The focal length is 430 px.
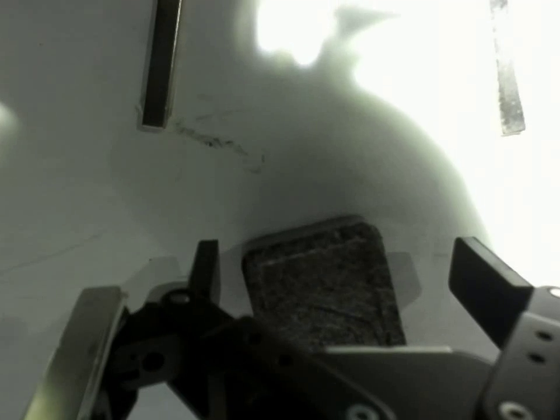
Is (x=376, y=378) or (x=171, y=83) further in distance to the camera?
(x=171, y=83)

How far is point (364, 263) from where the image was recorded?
0.167 metres

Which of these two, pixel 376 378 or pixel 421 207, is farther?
pixel 421 207

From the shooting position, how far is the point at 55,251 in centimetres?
18.3

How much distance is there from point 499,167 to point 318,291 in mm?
88

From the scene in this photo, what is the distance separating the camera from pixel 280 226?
0.178m

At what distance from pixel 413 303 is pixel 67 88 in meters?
0.172

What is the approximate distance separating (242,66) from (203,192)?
5.6cm

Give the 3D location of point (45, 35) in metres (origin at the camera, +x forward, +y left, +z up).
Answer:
(0.183, 0.102, 0.076)

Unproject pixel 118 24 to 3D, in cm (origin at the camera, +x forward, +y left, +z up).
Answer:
(18.2, 7.0, 8.0)

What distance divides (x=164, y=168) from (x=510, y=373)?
0.472 feet

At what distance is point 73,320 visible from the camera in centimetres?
10.0

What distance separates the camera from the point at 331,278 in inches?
6.61

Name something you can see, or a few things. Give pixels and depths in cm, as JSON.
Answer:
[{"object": "flat white desk", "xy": [63, 192], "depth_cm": 18.3}]

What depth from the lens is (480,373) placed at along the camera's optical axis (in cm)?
9.1

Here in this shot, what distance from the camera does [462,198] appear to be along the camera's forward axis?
0.175m

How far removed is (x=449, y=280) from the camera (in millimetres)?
167
